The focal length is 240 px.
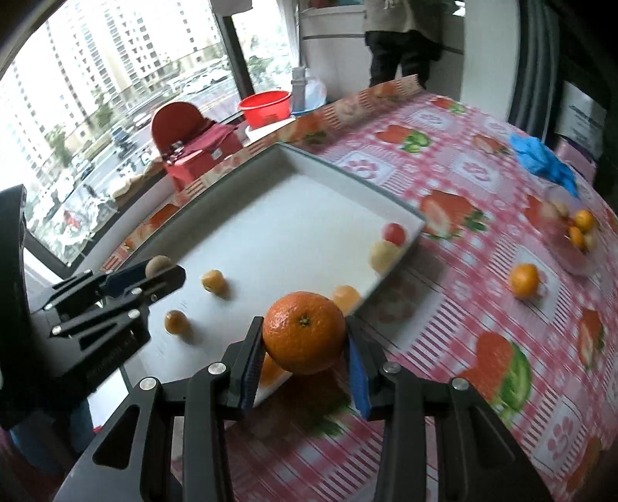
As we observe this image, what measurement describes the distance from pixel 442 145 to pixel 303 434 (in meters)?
0.406

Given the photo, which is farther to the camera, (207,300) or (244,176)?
(244,176)

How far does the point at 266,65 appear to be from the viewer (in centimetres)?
135.6

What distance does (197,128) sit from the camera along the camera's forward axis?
102.3cm

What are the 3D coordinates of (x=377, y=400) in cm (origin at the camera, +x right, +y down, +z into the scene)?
(2.4, 4.5, 6.6)

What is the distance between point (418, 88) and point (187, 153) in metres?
0.977

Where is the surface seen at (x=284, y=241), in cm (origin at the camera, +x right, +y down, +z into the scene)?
(-1.8, -2.2, 22.9)

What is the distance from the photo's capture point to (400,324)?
172 mm

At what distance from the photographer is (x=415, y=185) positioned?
0.817 ft

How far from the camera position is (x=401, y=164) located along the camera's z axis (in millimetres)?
274

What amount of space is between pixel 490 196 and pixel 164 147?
4.303 feet

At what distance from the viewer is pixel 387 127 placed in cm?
33.2

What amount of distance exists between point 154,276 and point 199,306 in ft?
0.249

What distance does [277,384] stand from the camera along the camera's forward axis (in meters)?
0.133

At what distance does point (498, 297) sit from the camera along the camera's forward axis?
16.2 centimetres

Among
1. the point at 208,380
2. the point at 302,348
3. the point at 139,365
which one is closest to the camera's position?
the point at 208,380

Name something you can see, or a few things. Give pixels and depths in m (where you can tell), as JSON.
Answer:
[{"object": "clear bowl", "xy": [573, 251]}, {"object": "pink patterned tablecloth", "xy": [463, 347], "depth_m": 0.149}, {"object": "loose mandarin", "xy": [524, 280]}, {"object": "kiwi", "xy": [158, 265], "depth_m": 0.157}, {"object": "large orange", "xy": [304, 331], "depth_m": 0.098}]

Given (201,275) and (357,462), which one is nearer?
(357,462)
